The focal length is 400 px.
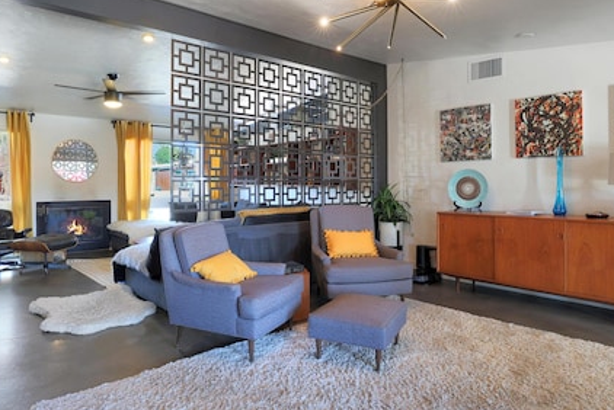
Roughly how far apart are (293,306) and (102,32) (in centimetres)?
314

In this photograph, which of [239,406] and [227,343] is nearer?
[239,406]

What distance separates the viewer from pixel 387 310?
9.38 ft

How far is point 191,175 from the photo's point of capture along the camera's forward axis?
4024mm

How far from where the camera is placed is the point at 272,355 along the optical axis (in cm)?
300

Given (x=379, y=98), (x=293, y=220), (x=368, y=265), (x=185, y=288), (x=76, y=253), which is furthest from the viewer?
(x=76, y=253)

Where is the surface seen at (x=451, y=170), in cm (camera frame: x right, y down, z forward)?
(187, -45, 522)

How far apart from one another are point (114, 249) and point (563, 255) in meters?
6.96

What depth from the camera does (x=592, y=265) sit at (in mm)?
3808

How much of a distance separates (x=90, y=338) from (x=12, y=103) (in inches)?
209

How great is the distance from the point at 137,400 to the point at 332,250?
2316mm

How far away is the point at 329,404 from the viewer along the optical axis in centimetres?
233

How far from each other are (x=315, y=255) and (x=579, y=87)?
3327 millimetres

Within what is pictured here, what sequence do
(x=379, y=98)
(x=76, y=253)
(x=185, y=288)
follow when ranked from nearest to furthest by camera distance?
(x=185, y=288), (x=379, y=98), (x=76, y=253)

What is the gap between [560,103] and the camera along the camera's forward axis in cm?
437

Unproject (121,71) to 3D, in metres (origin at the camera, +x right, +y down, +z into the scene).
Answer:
(-2.38, -1.72, 5.08)

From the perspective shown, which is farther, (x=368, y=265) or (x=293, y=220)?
(x=293, y=220)

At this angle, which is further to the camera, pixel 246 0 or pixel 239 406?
pixel 246 0

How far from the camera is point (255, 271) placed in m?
3.54

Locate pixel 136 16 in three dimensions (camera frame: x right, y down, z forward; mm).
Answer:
(-1441, -1591, 3313)

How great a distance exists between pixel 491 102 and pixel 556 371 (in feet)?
10.5

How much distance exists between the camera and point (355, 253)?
421 cm

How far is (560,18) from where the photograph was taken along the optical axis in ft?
11.8
